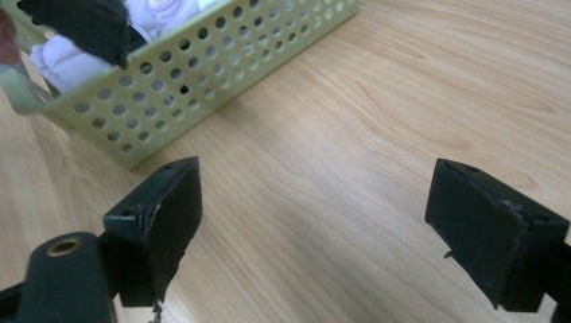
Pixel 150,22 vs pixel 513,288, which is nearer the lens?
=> Pixel 513,288.
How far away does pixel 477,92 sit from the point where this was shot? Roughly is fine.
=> 0.22 metres.
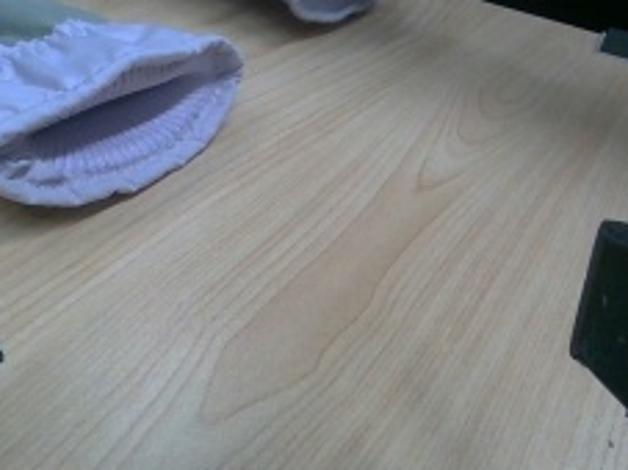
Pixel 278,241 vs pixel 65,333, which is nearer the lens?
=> Pixel 65,333.
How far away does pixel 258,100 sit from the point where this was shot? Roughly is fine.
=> 0.27 metres.
